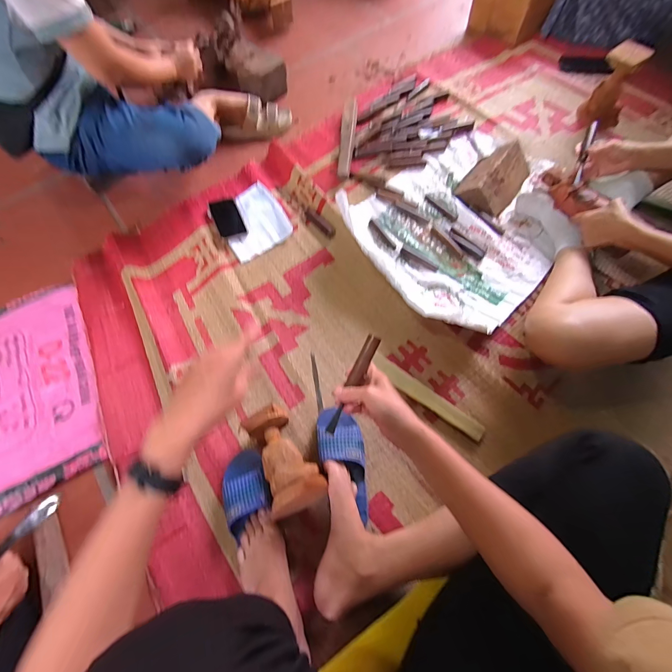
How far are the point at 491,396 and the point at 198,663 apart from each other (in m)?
0.623

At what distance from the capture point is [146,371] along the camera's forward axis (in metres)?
0.722

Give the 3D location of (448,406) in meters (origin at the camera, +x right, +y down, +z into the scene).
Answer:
(0.222, 0.140, 0.653)

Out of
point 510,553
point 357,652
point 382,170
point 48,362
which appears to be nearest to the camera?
point 510,553

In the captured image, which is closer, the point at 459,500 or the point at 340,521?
the point at 459,500

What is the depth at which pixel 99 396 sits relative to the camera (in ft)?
2.309

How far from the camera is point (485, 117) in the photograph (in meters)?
1.031

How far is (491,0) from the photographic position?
1129mm

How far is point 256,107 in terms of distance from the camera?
99.8 cm

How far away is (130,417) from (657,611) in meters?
0.792

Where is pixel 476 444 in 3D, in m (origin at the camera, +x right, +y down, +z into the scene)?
(0.270, 0.208, 0.633)

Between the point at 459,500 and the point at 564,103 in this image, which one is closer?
the point at 459,500

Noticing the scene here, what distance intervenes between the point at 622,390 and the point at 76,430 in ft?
3.637

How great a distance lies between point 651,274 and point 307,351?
0.787 metres

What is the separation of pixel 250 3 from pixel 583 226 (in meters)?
1.484

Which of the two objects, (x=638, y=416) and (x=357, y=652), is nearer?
(x=357, y=652)

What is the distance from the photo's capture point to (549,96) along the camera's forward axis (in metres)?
1.047

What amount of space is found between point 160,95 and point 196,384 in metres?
1.130

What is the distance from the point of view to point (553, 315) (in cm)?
58.1

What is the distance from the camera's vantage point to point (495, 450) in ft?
2.095

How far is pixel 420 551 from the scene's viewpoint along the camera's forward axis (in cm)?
44.2

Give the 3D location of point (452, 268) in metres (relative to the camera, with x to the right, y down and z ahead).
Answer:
(0.286, -0.166, 0.811)

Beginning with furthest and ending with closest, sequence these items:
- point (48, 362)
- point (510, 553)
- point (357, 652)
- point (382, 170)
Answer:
point (382, 170), point (48, 362), point (357, 652), point (510, 553)
